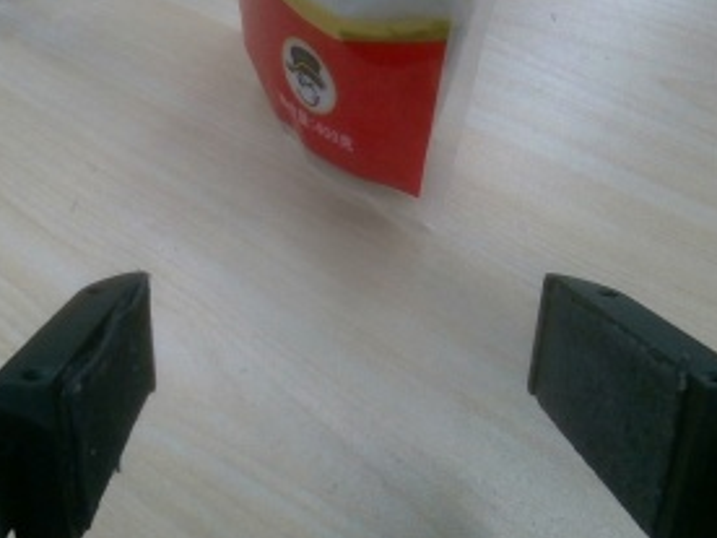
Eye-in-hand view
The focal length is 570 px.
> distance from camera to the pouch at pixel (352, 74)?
144 millimeters
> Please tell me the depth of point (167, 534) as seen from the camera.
121 millimeters
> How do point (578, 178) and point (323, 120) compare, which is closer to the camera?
point (323, 120)
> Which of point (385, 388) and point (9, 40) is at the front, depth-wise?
point (385, 388)
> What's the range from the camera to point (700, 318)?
160 millimeters
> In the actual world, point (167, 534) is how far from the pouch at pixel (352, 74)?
118 millimeters
